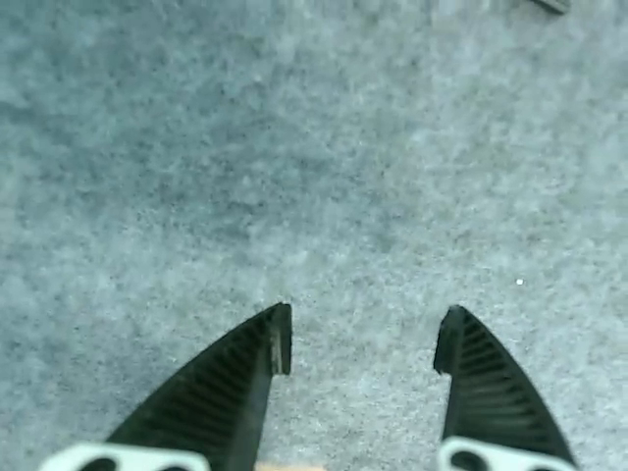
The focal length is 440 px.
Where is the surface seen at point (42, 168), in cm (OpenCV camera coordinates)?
(-8.6, -2.1, 13.5)

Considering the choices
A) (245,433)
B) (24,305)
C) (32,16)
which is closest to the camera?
(245,433)

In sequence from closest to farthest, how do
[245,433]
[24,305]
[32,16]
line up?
[245,433] < [32,16] < [24,305]

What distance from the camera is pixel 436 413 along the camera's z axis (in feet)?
0.546

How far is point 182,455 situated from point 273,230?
0.079m

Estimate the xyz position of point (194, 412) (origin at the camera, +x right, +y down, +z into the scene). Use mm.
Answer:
(-25, 34, 86)

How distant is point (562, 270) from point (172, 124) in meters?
0.132

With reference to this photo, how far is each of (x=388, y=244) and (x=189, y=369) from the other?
7.4 cm

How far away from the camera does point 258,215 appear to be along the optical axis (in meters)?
0.140

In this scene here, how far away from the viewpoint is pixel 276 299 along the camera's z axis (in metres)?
0.150

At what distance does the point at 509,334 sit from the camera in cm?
15.5

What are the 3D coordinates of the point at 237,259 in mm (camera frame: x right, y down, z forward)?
(-29, 8, 145)

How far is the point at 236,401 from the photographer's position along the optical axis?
91mm

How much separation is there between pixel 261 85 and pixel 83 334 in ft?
0.344

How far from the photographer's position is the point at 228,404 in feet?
0.293

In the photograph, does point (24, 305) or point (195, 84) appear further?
point (24, 305)

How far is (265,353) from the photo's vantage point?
109 millimetres

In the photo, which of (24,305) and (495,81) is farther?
(24,305)

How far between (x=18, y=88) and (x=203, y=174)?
57 mm

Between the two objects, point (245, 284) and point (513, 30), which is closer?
point (513, 30)

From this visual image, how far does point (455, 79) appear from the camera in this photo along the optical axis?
0.126 meters

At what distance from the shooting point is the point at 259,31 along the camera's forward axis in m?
0.122

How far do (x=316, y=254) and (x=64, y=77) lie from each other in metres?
0.090
